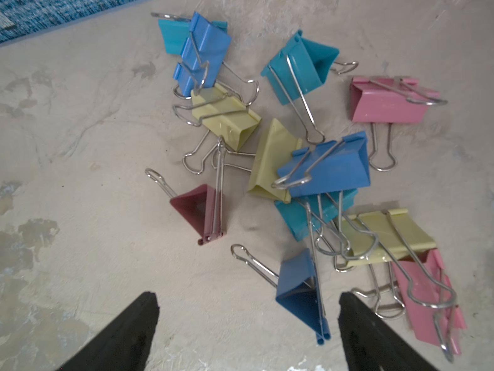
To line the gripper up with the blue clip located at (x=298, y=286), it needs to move 2.8 centimeters right.
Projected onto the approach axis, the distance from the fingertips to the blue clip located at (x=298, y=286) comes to 2.0 centimeters.
